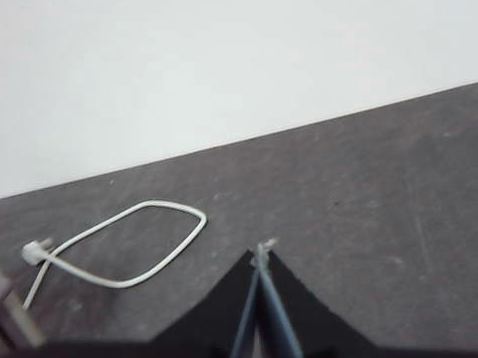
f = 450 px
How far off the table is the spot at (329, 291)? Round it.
0 centimeters
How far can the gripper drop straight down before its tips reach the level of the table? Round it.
24 centimeters
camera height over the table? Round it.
33 centimeters
